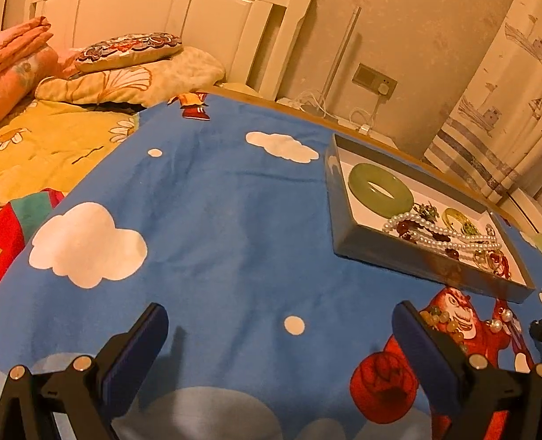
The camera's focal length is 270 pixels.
Operator: What's the z-distance of the surface at (307, 0) from the camera in cm?
Robot: 72.7
Operator: Between the surface at (53, 178) and the surface at (319, 64), which is further from where the shot was taken?
Robot: surface at (319, 64)
Operator: The surface at (248, 244) — depth in cm?
Robot: 18.2
Operator: Now find how far the surface at (53, 178) is from the surface at (248, 244). Use cm.
Robot: 42.4
Operator: Which is at less depth: the surface at (80, 210) or the surface at (372, 267)?
Robot: surface at (80, 210)
Operator: depth from camera for the surface at (191, 392)
Use cm.
Robot: 10.3
